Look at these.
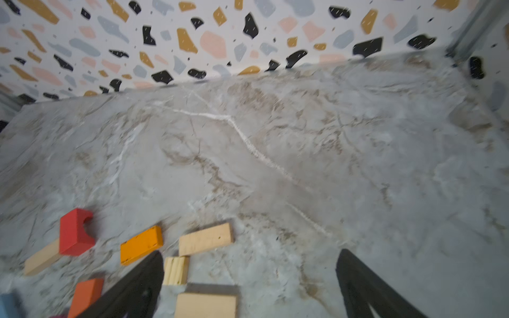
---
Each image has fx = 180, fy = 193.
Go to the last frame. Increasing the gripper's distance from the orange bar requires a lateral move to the right.
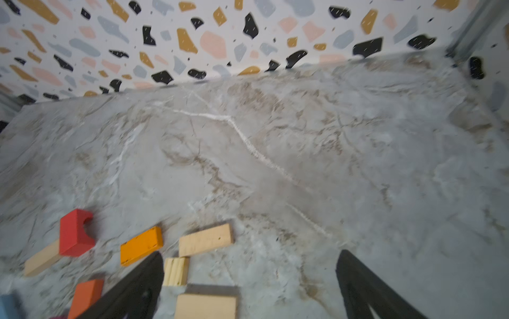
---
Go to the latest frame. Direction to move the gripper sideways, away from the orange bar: right.
